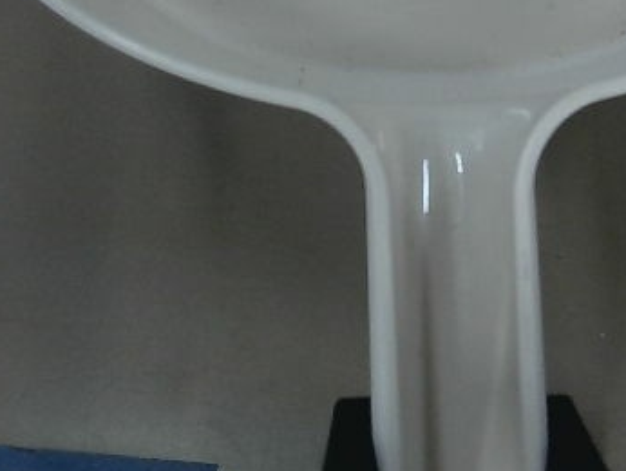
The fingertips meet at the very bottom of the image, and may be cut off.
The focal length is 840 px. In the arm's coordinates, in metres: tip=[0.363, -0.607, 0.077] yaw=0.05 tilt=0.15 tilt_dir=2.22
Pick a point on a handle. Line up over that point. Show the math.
Handle: pixel (455, 321)
Where the gripper would land: (452, 453)
Offset right in the picture ≈ 0.001 m
Offset up in the picture ≈ 0.028 m
Picture right, in the arm's axes = (cos(yaw), sin(yaw)) = (cos(0.05), sin(0.05)) = (0.999, 0.050)
Picture up, in the arm's axes = (-sin(yaw), cos(yaw)) = (-0.050, 0.999)
Move = offset right × picture right + offset up × picture up = 0.001 × (0.999, 0.050) + 0.028 × (-0.050, 0.999) = (0.000, 0.028) m
Target = tip + move = (0.363, -0.607) + (0.000, 0.028) = (0.363, -0.579) m
Distance to move = √(0.000² + 0.028²) = 0.028 m
Lined up before the move (within 0.02 m)? 0.028 ≥ 0.02, so no
